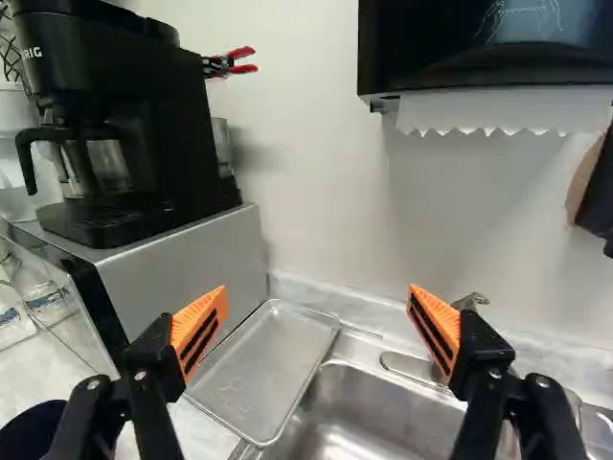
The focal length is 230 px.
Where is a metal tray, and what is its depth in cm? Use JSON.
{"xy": [262, 368], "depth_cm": 51.3}
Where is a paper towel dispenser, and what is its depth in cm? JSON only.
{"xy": [488, 57], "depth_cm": 20.6}
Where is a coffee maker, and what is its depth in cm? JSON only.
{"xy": [116, 125], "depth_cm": 37.4}
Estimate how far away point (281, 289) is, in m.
0.708
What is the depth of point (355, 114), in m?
0.473
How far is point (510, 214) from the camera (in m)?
0.423
